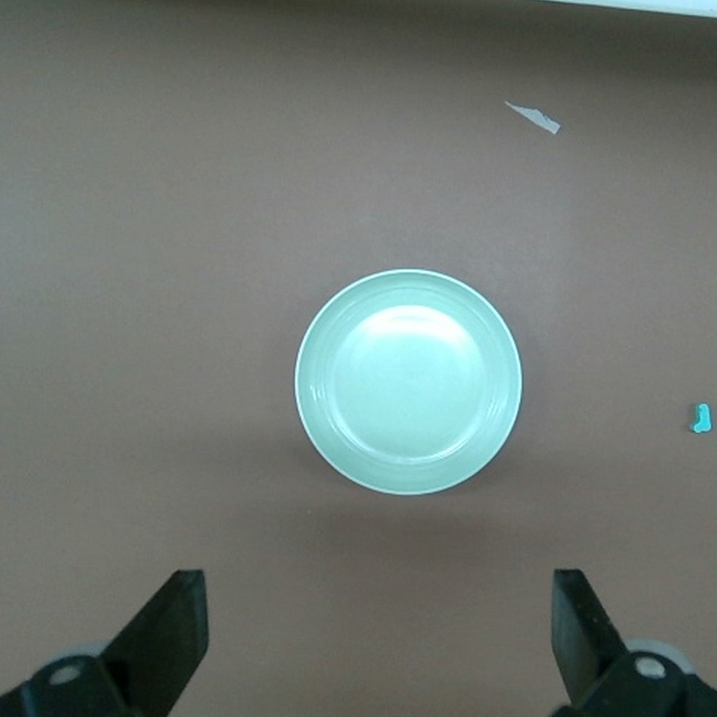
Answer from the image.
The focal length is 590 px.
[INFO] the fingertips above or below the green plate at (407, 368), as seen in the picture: below
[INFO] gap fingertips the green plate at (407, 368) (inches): 15
